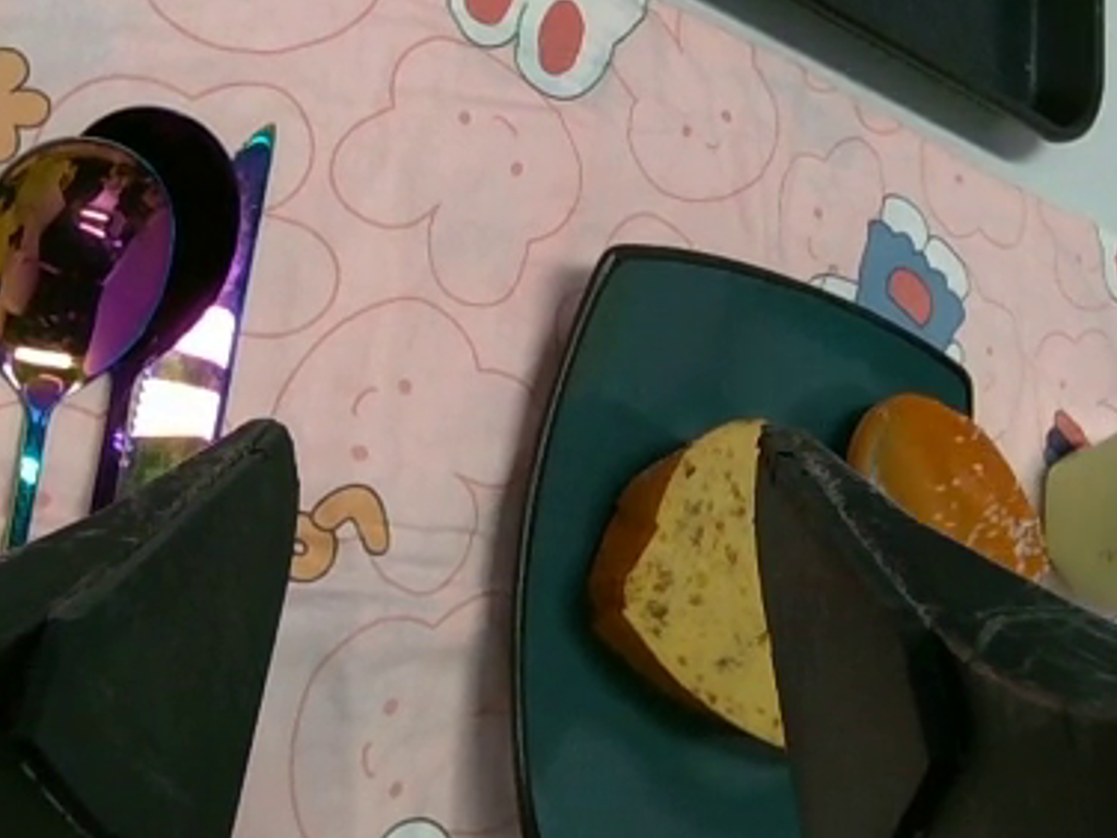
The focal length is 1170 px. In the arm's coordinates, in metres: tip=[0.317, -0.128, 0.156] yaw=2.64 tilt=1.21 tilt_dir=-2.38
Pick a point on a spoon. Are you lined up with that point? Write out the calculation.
Spoon: at (72, 236)
Going straight down, the gripper lands at: (145, 502)
Offset right in the image ≈ -0.029 m
Offset up in the image ≈ 0.048 m
Image right, in the arm's axes = (cos(yaw), sin(yaw)) = (cos(2.64), sin(2.64)) = (-0.877, 0.481)
Image up, in the arm's axes = (-sin(yaw), cos(yaw)) = (-0.481, -0.877)
Move = offset right × image right + offset up × image up = -0.029 × (-0.877, 0.481) + 0.048 × (-0.481, -0.877) = (0.002, -0.056) m
New position = tip + move = (0.317, -0.128) + (0.002, -0.056) = (0.319, -0.184) m
Length of the move = √(0.002² + (-0.056)²) = 0.056 m
Lined up (within 0.02 m)? 0.056 ≥ 0.02, so no
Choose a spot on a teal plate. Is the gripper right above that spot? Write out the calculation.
Teal plate: at (655, 812)
Going straight down, the gripper lands at: (145, 502)
Offset right in the image ≈ 0.135 m
Offset up in the image ≈ -0.076 m
Image right, in the arm's axes = (cos(yaw), sin(yaw)) = (cos(2.64), sin(2.64)) = (-0.877, 0.481)
Image up, in the arm's axes = (-sin(yaw), cos(yaw)) = (-0.481, -0.877)
Move = offset right × image right + offset up × image up = 0.135 × (-0.877, 0.481) + (-0.076) × (-0.481, -0.877) = (-0.082, 0.132) m
New position = tip + move = (0.317, -0.128) + (-0.082, 0.132) = (0.235, 0.004) m
Length of the move = √((-0.082)² + 0.132²) = 0.155 m
Lined up (within 0.02 m)? 0.155 ≥ 0.02, so no
